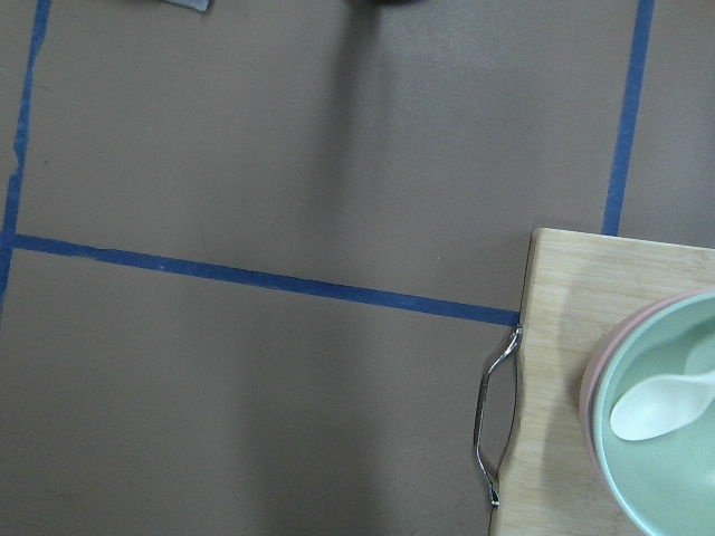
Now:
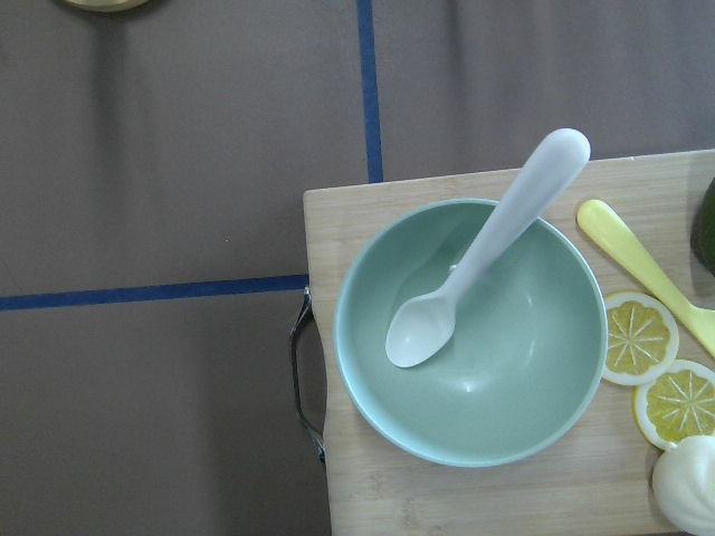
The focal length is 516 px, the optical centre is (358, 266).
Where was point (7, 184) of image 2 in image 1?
[219, 147]
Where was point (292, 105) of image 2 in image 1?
[539, 134]
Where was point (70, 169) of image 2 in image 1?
[290, 146]
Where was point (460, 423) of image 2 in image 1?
[683, 513]
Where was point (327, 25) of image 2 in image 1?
[595, 59]
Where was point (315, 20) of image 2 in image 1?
[583, 52]
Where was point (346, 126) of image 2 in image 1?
[592, 169]
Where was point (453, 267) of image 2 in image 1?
[696, 346]
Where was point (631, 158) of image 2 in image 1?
out of view
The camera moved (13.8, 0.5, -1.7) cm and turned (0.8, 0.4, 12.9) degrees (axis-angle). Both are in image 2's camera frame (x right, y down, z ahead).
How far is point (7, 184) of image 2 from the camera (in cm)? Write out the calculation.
In image 1: (219, 147)
Lens distortion: small
Corrected for the turn = (219, 147) rotated by (-0.8, -0.4, -12.9) degrees = (193, 189)
Shift in x = 193 - 7 = 186 px
Pixels from centre = 193 - 358 = -165 px
Depth = (focal length * move right - pixels from centre * move ahead) / shift = (516 * 13.8 - (-165) * (-1.7)) / 186 = (7120.8 - 280.5) / 186 = 6840.3 / 186 = 36.8 cm
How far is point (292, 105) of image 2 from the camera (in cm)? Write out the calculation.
In image 1: (539, 134)
Lens distortion: small
Corrected for the turn = (539, 134) rotated by (-0.8, -0.4, -12.9) degrees = (501, 105)
Shift in x = 501 - 292 = 209 px
Pixels from centre = 501 - 358 = 143 px
Depth = (focal length * move right - pixels from centre * move ahead) / shift = (516 * 13.8 - 143 * (-1.7)) / 209 = (7120.8 - (-243.1)) / 209 = 7363.9 / 209 = 35.2 cm
